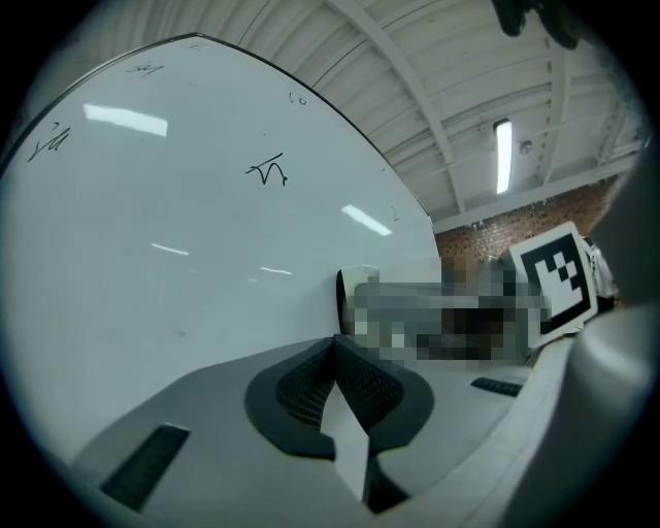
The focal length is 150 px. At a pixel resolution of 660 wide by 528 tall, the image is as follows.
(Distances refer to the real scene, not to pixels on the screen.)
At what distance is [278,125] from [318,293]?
235mm

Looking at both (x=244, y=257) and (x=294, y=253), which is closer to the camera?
(x=244, y=257)

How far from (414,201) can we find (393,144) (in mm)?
1314

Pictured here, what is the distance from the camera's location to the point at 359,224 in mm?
243

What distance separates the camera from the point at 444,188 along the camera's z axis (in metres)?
1.830

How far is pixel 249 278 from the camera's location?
114 millimetres

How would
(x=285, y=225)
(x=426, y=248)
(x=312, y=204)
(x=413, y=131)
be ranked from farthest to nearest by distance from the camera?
(x=413, y=131)
(x=426, y=248)
(x=312, y=204)
(x=285, y=225)

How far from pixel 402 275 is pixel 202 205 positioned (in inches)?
13.61

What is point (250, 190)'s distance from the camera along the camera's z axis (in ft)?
0.424

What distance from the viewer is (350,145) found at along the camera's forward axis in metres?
0.306

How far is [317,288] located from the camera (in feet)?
0.520

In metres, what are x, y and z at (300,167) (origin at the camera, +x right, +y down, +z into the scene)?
(-0.040, -0.124, 0.183)

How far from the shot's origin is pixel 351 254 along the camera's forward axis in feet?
0.691

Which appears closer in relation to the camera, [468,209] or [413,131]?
[413,131]

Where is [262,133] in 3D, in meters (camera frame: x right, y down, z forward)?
(-0.085, -0.160, 0.150)

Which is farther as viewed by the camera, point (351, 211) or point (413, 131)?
point (413, 131)

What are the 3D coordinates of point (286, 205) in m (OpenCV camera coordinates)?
(-0.047, -0.060, 0.155)

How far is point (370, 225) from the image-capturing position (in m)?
0.269

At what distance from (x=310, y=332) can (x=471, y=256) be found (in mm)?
2787

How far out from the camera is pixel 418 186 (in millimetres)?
1876

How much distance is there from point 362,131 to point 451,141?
1012 mm

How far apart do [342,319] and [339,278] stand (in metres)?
0.046

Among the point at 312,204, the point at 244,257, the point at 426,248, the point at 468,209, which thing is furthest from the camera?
the point at 468,209
